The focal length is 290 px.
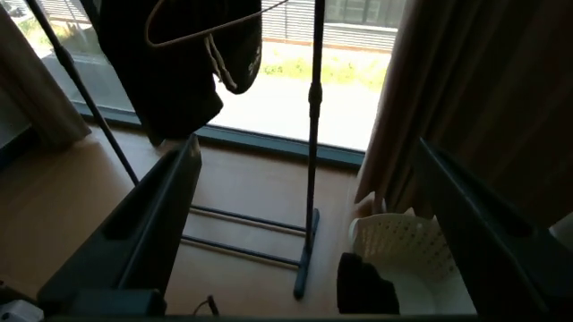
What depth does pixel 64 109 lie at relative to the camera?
170.7cm

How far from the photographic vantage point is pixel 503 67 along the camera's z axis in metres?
0.80

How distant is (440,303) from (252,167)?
1.02 m

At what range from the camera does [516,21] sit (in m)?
0.73

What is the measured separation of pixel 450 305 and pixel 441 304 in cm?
5.4

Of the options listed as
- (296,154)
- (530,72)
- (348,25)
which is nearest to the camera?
(530,72)

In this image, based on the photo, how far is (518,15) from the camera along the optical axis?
0.72 m

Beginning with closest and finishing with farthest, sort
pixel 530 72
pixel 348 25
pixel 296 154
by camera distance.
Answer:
pixel 530 72, pixel 348 25, pixel 296 154

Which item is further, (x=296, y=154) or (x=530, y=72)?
(x=296, y=154)

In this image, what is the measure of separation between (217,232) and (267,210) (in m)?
0.25

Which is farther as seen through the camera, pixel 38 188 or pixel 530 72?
pixel 38 188

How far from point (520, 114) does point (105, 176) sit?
6.132ft

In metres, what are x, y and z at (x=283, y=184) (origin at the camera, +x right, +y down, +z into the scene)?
(-0.012, 0.123, 1.479)

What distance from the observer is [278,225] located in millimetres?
1327

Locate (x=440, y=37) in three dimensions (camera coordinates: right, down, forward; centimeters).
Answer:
(42.0, -33.4, 78.1)

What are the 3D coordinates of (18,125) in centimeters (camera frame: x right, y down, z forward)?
(-163.7, -21.1, 175.0)

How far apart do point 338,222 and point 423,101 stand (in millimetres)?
658

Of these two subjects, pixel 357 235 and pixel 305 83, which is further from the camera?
pixel 305 83

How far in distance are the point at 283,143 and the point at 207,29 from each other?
0.93 m

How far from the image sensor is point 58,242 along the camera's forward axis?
1335 mm

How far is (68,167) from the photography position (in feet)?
5.36

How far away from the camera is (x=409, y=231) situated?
1055mm

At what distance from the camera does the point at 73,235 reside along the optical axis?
1.36 meters
